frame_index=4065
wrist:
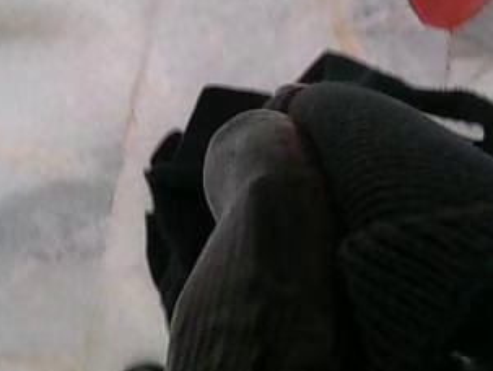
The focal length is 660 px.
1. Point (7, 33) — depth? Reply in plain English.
It's 678 mm away.
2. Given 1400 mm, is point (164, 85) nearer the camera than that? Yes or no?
yes
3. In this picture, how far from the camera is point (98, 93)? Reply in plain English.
Somewhere near 684 mm.
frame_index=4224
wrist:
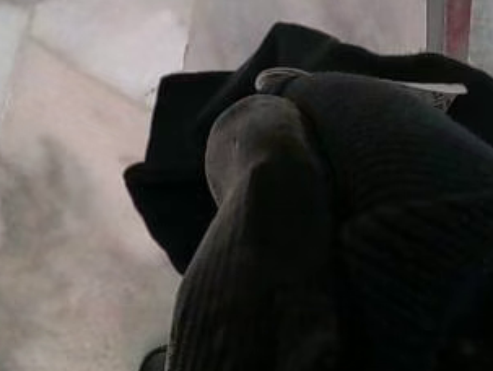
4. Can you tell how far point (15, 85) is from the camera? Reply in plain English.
670 mm.
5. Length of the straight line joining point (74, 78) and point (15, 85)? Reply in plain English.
About 61 mm.
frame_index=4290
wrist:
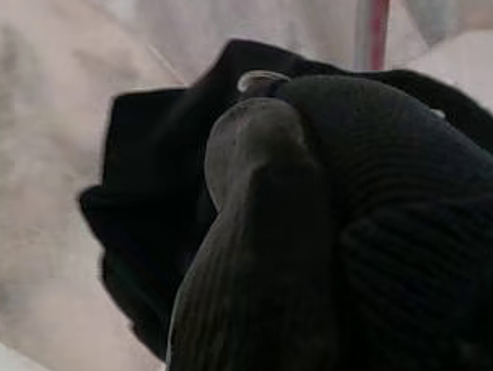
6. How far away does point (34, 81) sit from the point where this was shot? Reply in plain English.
Point (34, 81) sits about 683 mm away.
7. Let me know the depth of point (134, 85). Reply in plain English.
Approximately 693 mm.
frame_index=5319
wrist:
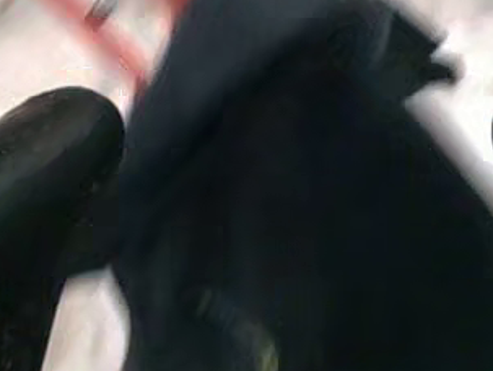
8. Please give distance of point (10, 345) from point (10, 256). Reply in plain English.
My estimate is 10 mm.
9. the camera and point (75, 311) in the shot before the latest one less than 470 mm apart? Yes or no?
no
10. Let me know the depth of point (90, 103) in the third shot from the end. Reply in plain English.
Depth: 670 mm.
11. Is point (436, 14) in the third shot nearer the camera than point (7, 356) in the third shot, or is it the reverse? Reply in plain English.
Going with point (7, 356) in the third shot.
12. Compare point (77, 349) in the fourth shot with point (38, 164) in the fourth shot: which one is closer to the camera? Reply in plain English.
Point (38, 164) in the fourth shot is closest.
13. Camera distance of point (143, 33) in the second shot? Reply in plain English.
Maybe 677 mm.
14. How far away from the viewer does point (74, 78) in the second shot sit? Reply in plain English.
The depth is 672 mm.
